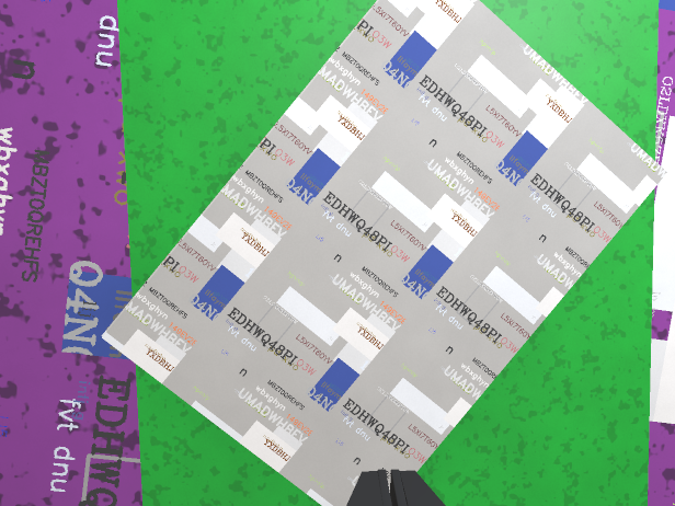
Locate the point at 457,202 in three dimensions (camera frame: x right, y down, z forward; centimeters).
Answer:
(5.9, -2.5, 22.1)

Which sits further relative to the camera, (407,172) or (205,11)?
(205,11)

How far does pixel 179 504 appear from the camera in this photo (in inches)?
9.93

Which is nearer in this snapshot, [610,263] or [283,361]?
[283,361]

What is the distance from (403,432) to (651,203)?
0.619ft

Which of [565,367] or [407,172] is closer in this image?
[407,172]

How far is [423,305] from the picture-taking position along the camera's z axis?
0.223 m

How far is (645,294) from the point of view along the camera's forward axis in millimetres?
255

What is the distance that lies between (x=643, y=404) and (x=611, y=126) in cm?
16.1

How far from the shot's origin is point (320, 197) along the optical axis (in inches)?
8.62

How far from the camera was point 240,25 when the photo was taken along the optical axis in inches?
9.48

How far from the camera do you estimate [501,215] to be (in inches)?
8.75

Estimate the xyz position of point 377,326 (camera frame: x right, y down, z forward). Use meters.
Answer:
(0.020, 0.037, 0.223)

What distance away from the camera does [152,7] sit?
239 millimetres

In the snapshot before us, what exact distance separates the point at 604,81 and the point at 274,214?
196 millimetres

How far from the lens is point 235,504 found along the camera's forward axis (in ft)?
0.831

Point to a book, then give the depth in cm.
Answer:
(387,242), 22.1 cm

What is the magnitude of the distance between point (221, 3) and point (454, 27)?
121 mm
